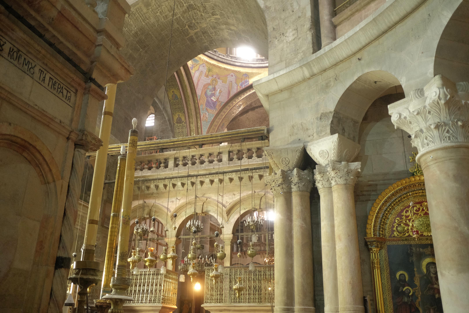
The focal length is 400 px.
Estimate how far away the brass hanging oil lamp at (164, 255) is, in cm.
925.0
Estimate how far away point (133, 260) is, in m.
8.289
